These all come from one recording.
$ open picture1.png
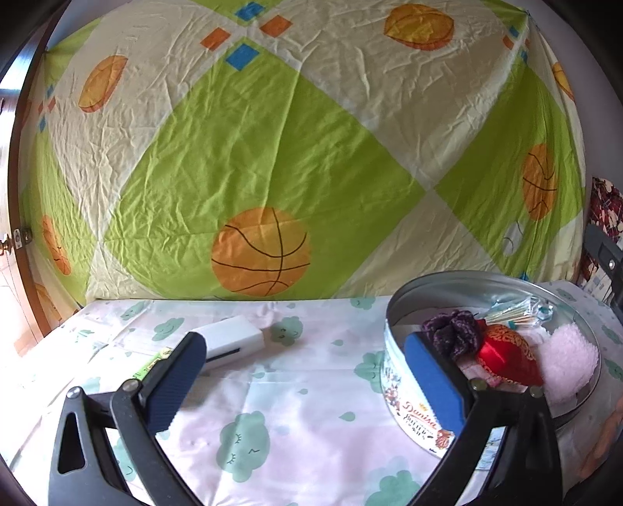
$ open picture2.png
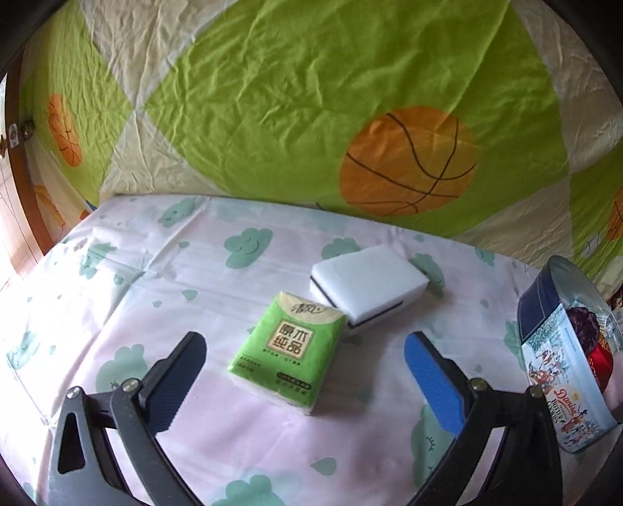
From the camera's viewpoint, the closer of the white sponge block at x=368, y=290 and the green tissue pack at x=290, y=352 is the green tissue pack.
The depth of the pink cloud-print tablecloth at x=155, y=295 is seventeen centimetres.
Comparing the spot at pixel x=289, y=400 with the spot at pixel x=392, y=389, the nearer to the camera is the spot at pixel x=289, y=400.
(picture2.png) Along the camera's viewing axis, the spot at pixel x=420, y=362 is nine centimetres out.
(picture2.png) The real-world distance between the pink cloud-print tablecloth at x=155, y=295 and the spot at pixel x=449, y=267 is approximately thirty-one centimetres.
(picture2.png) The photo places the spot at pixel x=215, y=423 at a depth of eleven centimetres.
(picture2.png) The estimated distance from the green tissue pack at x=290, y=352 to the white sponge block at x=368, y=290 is eight centimetres.
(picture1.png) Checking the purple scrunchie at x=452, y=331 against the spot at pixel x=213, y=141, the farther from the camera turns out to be the spot at pixel x=213, y=141.
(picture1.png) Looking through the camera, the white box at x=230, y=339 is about twenty-five centimetres away.
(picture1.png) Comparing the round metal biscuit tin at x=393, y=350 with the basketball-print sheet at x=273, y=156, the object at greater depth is the basketball-print sheet.
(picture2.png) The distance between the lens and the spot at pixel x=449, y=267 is twenty-four centimetres.
